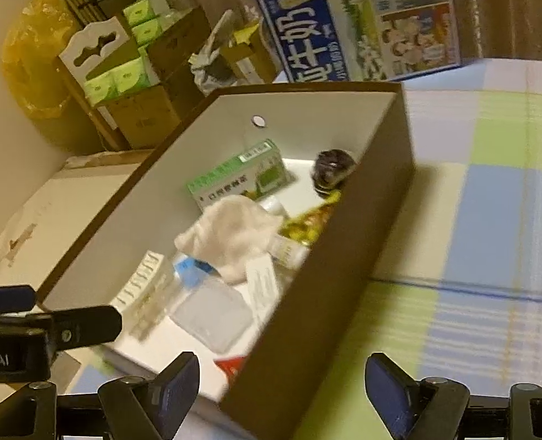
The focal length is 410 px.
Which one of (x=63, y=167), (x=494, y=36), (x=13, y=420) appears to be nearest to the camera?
(x=13, y=420)

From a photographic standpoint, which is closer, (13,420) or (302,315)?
(13,420)

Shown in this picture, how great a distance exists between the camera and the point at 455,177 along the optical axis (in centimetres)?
42.2

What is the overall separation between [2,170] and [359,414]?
1.60 metres

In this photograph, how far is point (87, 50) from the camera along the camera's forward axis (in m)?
1.31

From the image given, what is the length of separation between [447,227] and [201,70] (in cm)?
97.1

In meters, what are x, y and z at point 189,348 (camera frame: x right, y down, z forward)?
(-0.079, 0.122, 0.381)

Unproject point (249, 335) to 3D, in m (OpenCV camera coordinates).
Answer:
(-0.021, 0.105, 0.370)

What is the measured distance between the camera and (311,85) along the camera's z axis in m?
0.43

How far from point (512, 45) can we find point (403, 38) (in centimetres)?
109.6

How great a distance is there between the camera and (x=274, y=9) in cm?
51.5

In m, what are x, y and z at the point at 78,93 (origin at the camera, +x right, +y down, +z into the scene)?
(-0.667, -0.453, 1.291)

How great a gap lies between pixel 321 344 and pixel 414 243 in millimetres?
147

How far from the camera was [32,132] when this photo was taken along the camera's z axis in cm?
145.1

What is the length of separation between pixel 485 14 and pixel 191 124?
1281 millimetres

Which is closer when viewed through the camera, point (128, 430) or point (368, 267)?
point (128, 430)

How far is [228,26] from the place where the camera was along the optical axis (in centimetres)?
119.3

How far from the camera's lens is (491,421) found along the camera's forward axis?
0.243ft

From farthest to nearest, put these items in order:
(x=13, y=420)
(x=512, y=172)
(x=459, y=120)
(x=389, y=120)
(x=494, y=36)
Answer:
(x=494, y=36)
(x=459, y=120)
(x=512, y=172)
(x=389, y=120)
(x=13, y=420)

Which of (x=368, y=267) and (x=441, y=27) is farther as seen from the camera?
(x=441, y=27)

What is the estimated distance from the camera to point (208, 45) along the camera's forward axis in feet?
3.80

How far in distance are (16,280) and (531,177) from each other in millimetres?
1331

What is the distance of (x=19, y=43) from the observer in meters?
1.19
